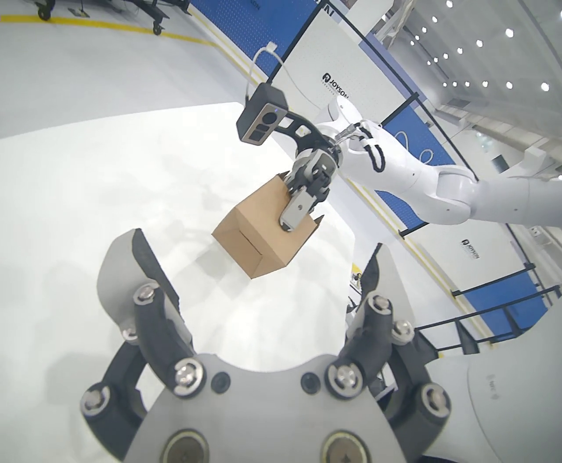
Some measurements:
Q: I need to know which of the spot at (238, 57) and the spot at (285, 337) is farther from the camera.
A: The spot at (238, 57)
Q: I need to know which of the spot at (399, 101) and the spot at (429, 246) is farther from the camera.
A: The spot at (429, 246)
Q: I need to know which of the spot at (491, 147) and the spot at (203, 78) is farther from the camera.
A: The spot at (491, 147)
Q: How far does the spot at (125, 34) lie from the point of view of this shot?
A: 1.52 m
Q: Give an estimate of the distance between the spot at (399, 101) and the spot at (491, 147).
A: 2.67 m
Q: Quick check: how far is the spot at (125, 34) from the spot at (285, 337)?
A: 2.43 m
